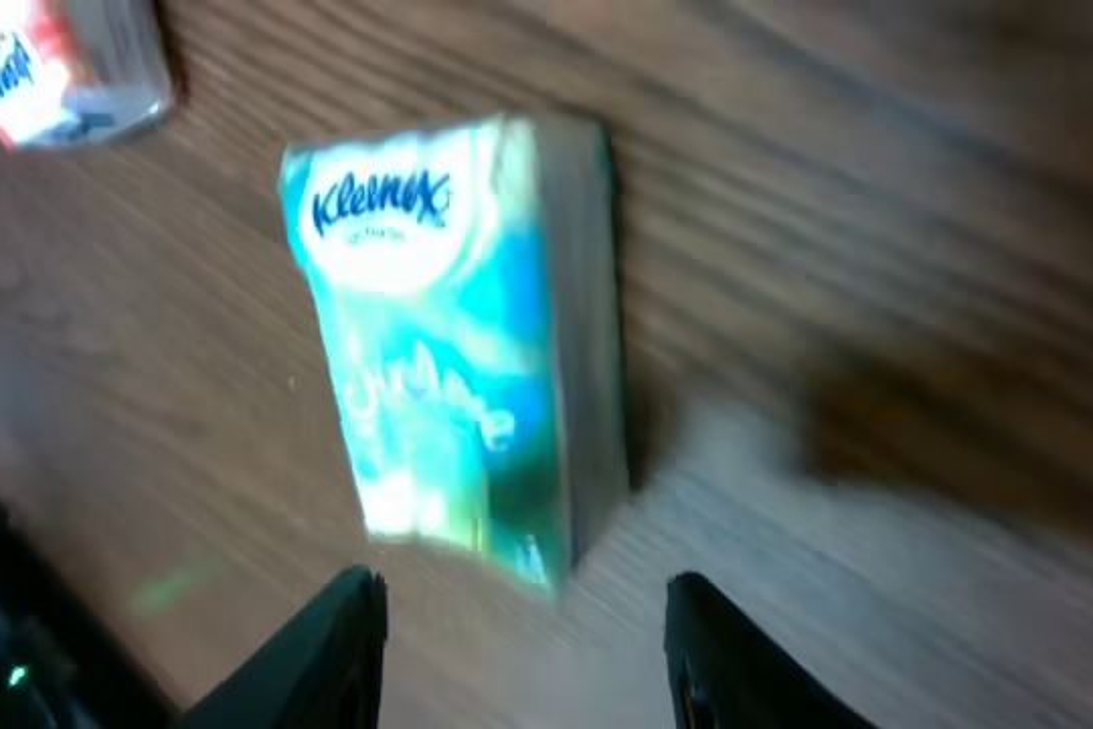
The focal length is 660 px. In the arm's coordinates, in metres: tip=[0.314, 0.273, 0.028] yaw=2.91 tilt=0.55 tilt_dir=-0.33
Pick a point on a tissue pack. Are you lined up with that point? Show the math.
Tissue pack: pixel (450, 219)
Spot straight below the gripper: (571, 566)
Error right in the picture ≈ -0.017 m
Error up in the picture ≈ 0.052 m
Picture right, in the arm's axes = (cos(yaw), sin(yaw)) = (cos(2.91), sin(2.91)) = (-0.973, 0.230)
Picture up, in the arm's axes = (-sin(yaw), cos(yaw)) = (-0.230, -0.973)
Move = error right · picture right + error up · picture up = -0.017 · (-0.973, 0.230) + 0.052 · (-0.230, -0.973) = (0.005, -0.055) m
Target = tip + move = (0.314, 0.273) + (0.005, -0.055) = (0.319, 0.218) m
Length of the move = √(0.005² + (-0.055)²) = 0.055 m
Lined up (within 0.02 m)? 0.055 ≥ 0.02, so no
